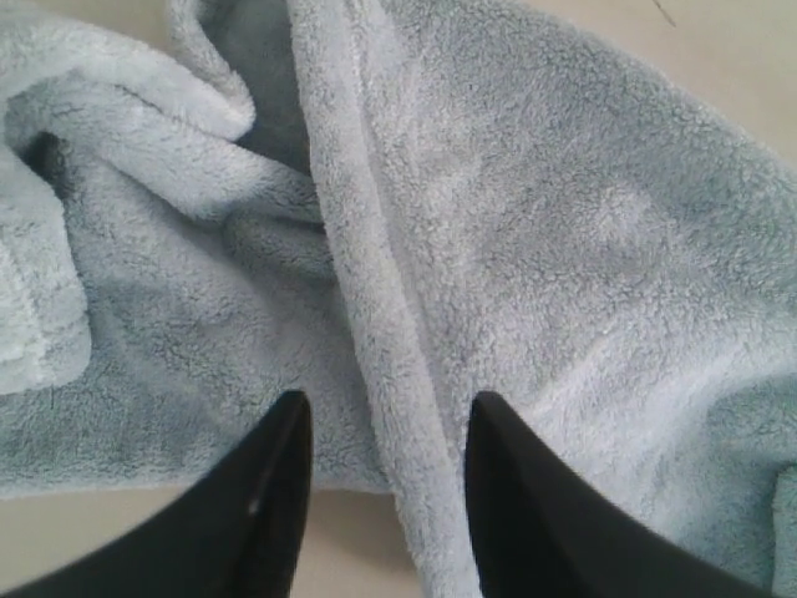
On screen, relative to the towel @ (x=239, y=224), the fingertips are lower.
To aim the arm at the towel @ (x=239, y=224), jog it 0.053 m to the left and 0.012 m up.
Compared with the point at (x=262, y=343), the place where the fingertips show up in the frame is lower.
